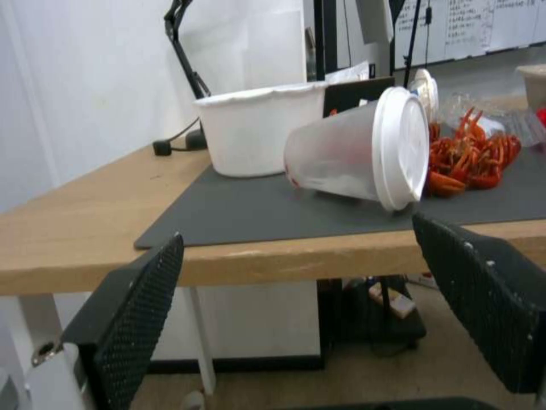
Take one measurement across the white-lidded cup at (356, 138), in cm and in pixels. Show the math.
Real span ≈ 13.4 cm
Opposite edges: (305, 125), (428, 158)
Apparent span = √((428 − 305)² + (158 − 125)²) = 127 px
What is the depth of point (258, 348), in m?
1.114
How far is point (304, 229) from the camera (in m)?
0.273
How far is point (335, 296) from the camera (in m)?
1.329
